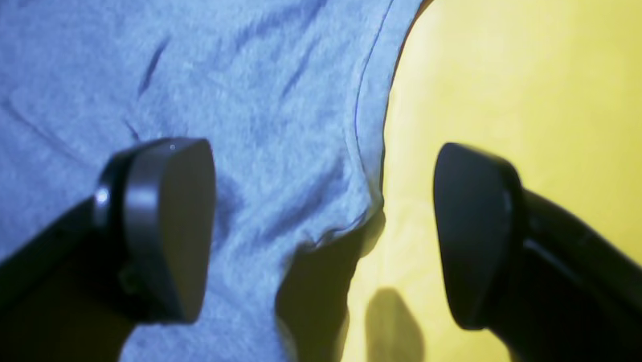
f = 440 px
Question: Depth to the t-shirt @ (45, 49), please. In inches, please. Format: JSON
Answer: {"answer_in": 12.7}

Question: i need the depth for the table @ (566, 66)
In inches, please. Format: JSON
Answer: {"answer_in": 10.3}

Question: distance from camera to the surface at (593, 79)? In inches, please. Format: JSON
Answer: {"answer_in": 10.1}

